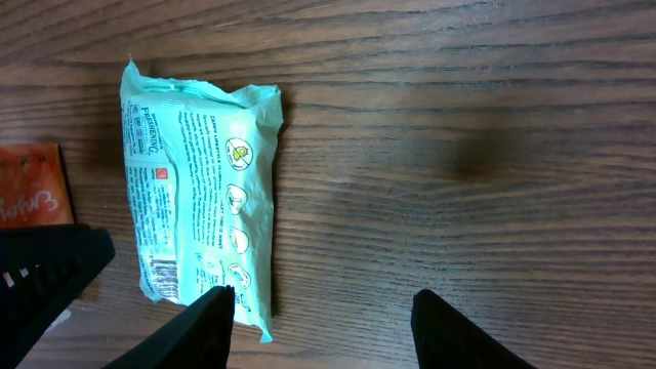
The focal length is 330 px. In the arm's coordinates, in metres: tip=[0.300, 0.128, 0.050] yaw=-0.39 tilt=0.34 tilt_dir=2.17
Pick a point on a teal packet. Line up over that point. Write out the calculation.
Teal packet: pixel (199, 129)
Spot straight below the gripper: (362, 231)
Gap right in the picture ≈ -0.062 m
Gap up in the picture ≈ 0.046 m
Picture right, in the arm's axes = (cos(yaw), sin(yaw)) = (cos(-0.39), sin(-0.39)) = (0.925, -0.380)
Picture up, in the arm's axes = (-sin(yaw), cos(yaw)) = (0.380, 0.925)
Move = gap right * picture right + gap up * picture up = -0.062 * (0.925, -0.380) + 0.046 * (0.380, 0.925) = (-0.040, 0.066) m
Goal = tip + move = (0.300, 0.128) + (-0.040, 0.066) = (0.260, 0.194) m
Distance to move = sqrt((-0.040)^2 + 0.066^2) = 0.077 m
Already lined up (within 0.02 m)? 0.077 >= 0.02, so no
